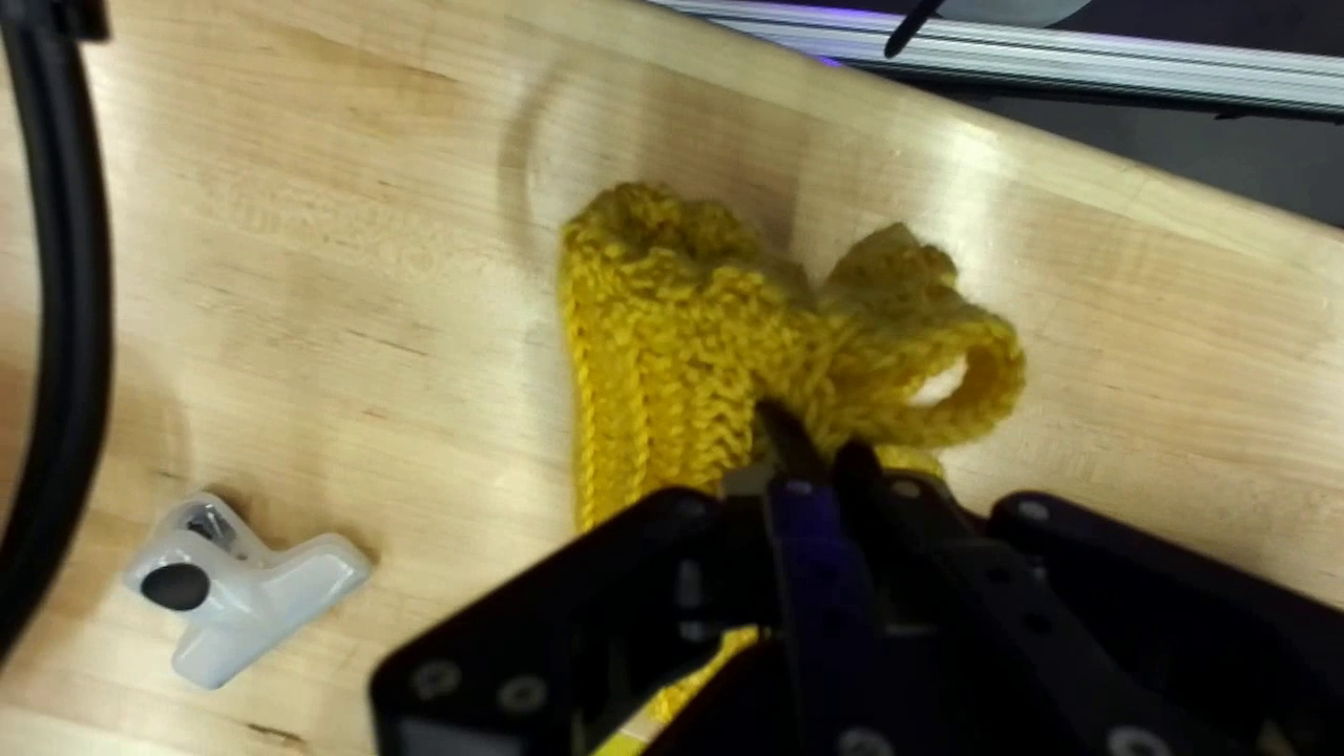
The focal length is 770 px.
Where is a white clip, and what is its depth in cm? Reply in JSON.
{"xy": [256, 600], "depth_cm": 30.3}
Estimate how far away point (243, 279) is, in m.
0.30
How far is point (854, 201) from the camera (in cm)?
29.3
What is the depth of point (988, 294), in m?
0.30
